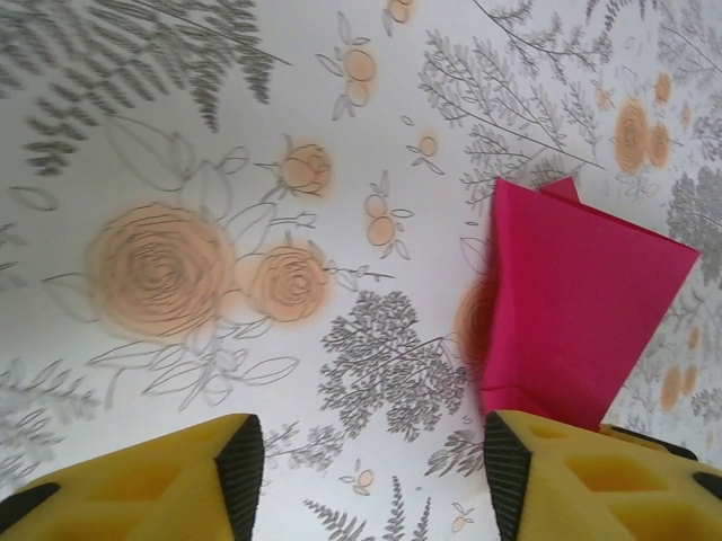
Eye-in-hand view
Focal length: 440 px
1. Tell me the distance from the camera to the spot at (490, 347). Measure in mm.
about 214 millimetres
2. i need the depth for the spot at (384, 71)
Measure in mm.
about 166 millimetres
3. What distance separates the spot at (156, 69) from the camera in mm?
about 122 millimetres
4. Calculate the distance from the spot at (482, 174) to the spot at (139, 315). Measure in mm.
about 154 millimetres
5. distance from camera to the spot at (139, 315) in mm?
about 126 millimetres
6. Which is the more distant of the spot at (482, 174) and the spot at (272, 209)?
the spot at (482, 174)
7. How much distance separates the camera from the spot at (621, 184) in mm?
about 281 millimetres
